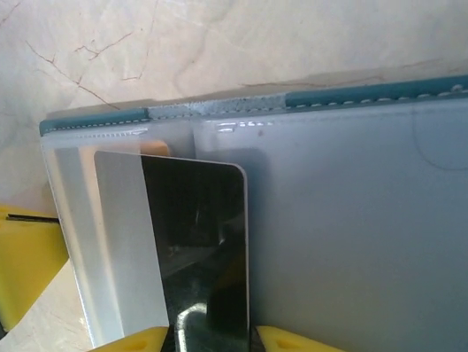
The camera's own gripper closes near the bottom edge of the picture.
With a tolerance of 1 cm, is the gripper pointed at the card at 193,230? Answer in JSON. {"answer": false}
